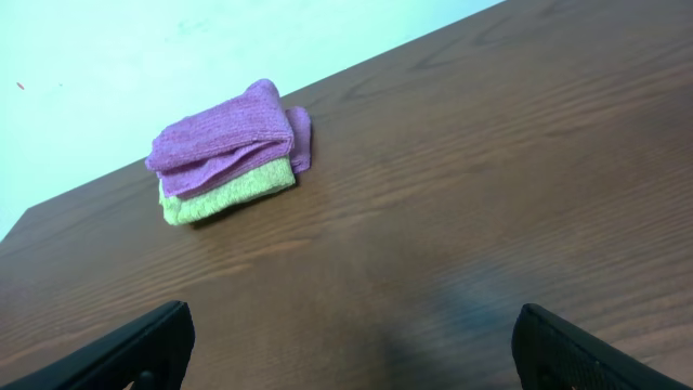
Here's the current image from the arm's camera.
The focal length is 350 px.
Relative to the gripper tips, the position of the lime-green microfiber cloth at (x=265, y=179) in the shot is higher.
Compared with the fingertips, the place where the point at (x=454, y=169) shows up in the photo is higher.
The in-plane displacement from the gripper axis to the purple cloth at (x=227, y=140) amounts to 12 centimeters left and 3 centimeters down.
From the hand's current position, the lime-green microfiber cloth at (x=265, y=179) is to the left.
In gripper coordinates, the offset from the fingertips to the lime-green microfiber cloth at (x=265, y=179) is 9 centimeters left, 8 centimeters down and 28 centimeters forward.
